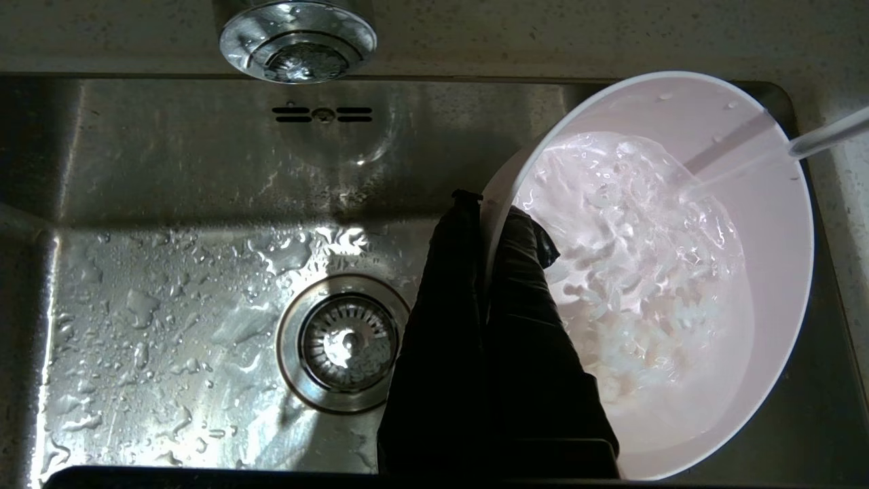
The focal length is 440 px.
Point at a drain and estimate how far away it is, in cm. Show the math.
Pixel: (345, 318)
Edge pixels: (320, 408), (356, 275)
Span in the image = sqrt((356 - 320)**2 + (408 - 275)**2) = 138 px
Actual span ~ 11.7 cm
Distance from the camera = focal length * actual span / span in the image = 440 * 11.7 / 138 = 37.3 cm
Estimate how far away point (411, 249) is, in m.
0.403
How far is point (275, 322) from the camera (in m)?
0.379
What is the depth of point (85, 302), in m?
0.359
